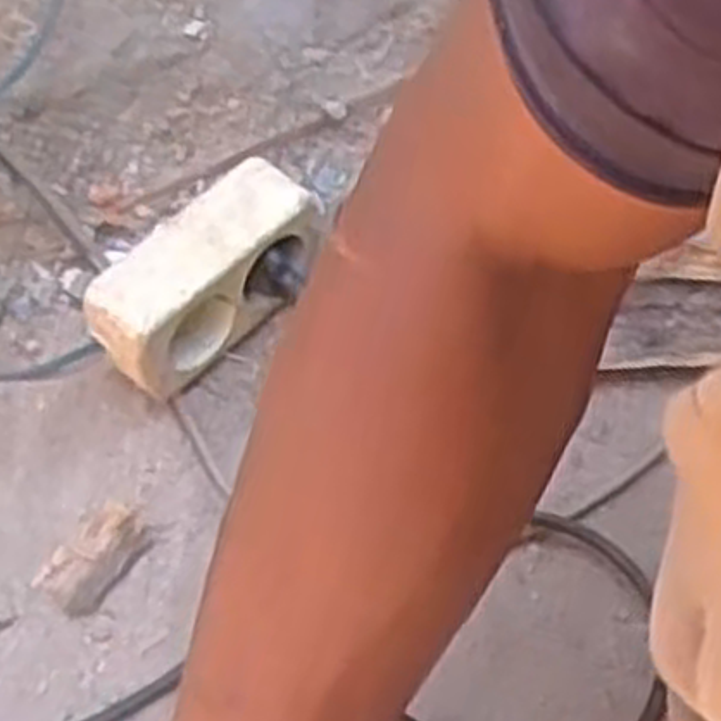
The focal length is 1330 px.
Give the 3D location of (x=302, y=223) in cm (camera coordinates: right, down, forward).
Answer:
(-2.5, -6.0, 58.8)

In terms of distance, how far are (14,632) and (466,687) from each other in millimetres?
189

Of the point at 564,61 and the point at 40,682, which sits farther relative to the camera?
the point at 40,682

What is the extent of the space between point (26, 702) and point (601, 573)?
245 mm

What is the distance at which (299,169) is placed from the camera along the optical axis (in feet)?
2.105

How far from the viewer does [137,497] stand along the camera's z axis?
0.575m

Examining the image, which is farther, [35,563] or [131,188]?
[131,188]

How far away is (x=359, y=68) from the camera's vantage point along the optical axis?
0.641 meters

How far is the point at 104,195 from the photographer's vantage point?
617 mm

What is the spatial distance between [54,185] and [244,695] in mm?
331

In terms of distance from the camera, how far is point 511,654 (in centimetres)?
54.3

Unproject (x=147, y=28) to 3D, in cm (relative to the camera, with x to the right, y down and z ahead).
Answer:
(-9.8, -15.2, 62.2)

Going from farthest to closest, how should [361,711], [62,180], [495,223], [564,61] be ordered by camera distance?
[62,180], [361,711], [495,223], [564,61]

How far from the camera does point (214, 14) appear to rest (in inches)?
24.75

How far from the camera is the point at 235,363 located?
1.981 ft

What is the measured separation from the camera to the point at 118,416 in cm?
59.0

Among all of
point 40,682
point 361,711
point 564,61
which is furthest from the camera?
point 40,682

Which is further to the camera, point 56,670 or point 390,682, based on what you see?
point 56,670

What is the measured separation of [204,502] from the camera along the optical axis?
1.890 feet

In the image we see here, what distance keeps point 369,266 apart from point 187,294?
0.241 metres

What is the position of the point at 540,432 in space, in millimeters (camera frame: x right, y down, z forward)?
(47, 19, 347)

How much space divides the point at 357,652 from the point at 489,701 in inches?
7.73

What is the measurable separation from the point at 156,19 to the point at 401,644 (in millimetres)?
371
